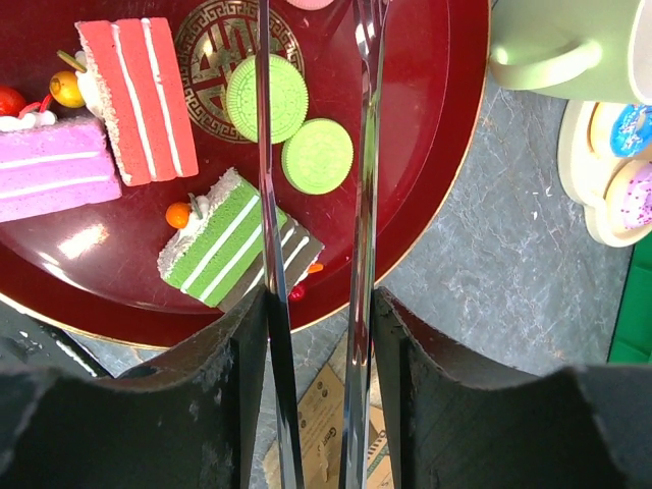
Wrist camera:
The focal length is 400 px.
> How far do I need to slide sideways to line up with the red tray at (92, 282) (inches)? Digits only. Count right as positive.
-4.7
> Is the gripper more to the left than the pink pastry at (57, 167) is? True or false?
false
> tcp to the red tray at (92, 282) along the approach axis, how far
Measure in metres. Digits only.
0.037
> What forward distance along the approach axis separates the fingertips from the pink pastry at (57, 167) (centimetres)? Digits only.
4.6
